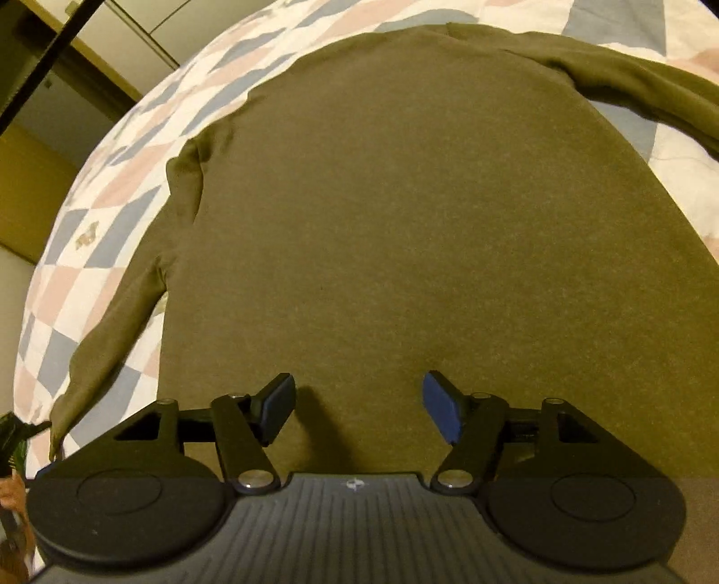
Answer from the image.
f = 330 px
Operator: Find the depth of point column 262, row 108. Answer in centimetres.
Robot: I'd say 32.6 centimetres.
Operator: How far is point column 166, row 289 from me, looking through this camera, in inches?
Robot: Roughly 10.8 inches from the viewpoint.
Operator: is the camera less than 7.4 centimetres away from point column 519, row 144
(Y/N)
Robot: N
